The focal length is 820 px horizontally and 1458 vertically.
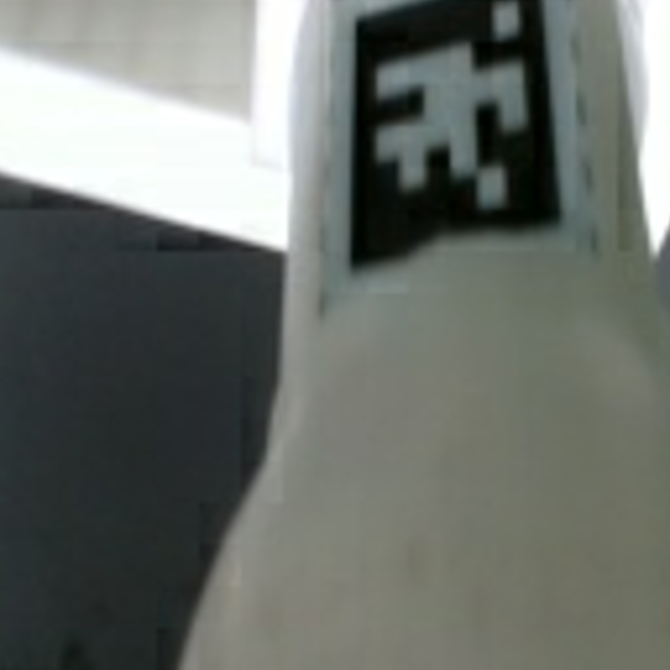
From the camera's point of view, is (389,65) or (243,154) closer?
(389,65)

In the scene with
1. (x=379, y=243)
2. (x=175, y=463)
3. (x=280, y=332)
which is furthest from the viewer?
(x=175, y=463)

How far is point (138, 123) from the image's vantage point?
0.178 metres

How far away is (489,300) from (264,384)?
18.9 centimetres

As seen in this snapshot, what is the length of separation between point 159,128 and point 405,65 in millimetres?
97

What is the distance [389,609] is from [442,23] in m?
0.045

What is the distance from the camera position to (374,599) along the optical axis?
0.202 ft

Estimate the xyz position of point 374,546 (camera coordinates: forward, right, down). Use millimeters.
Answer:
(64, 3, 9)

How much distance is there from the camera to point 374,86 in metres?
0.092

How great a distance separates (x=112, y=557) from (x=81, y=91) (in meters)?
0.151

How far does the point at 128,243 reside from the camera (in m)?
0.235

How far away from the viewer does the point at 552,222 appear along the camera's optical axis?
80 millimetres

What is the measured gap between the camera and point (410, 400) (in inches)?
2.75

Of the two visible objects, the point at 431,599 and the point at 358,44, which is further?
the point at 358,44

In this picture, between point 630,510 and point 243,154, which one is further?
point 243,154

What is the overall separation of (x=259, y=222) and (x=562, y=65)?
11.0cm

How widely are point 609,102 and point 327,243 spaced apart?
0.032 m

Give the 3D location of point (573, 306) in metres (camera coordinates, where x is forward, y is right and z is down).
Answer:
(0.074, 0.022, -0.001)

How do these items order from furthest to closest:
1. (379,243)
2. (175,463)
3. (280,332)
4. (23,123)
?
(175,463)
(280,332)
(23,123)
(379,243)

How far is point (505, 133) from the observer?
86 mm

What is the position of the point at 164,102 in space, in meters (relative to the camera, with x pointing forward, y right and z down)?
(0.175, -0.035, -0.027)

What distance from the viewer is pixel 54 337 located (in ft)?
0.833

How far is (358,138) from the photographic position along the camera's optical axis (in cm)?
9.0
